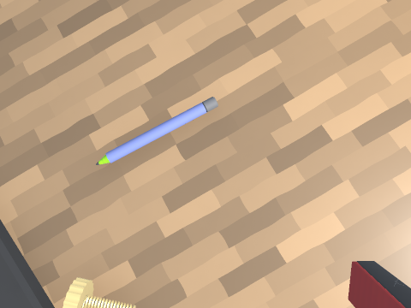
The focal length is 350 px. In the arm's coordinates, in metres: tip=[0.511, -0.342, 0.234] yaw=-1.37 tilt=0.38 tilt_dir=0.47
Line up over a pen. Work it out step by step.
Pen: pixel (159, 131)
Spot straight below the gripper: (194, 236)
Error right in the image ~ -0.030 m
Error up in the image ~ 0.094 m
Image right, in the arm's axes = (cos(yaw), sin(yaw)) = (cos(-1.37), sin(-1.37)) = (0.199, -0.980)
Image up, in the arm's axes = (-sin(yaw), cos(yaw)) = (0.980, 0.199)
Move = error right * image right + error up * image up = -0.030 * (0.199, -0.980) + 0.094 * (0.980, 0.199) = (0.086, 0.048) m
New position = tip + move = (0.511, -0.342) + (0.086, 0.048) = (0.597, -0.294) m
Length of the move = sqrt(0.086**2 + 0.048**2) = 0.098 m
Already lined up (within 0.02 m)? 0.098 >= 0.02, so no
